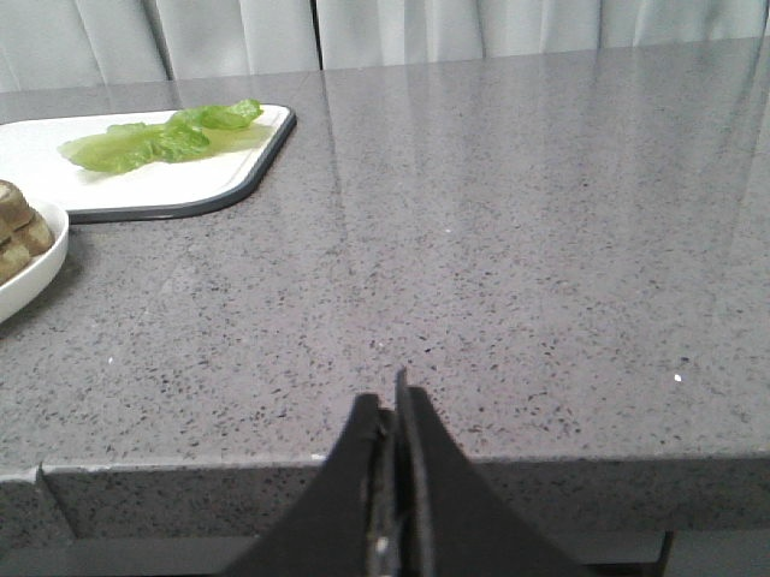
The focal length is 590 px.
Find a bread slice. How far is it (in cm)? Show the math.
Position in the image: (33, 235)
Edge pixels: (24, 245), (46, 223)
Apparent span = sqrt((46 - 24)**2 + (245 - 223)**2) = 31 px
Real span ~ 1.8 cm
Distance = focal length * real span / apparent span = 590 * 1.8 / 31 = 34.3 cm
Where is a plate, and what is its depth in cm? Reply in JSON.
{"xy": [17, 293], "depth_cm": 28.6}
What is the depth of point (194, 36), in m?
0.742
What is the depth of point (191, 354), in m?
0.255
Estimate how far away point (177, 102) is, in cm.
65.4
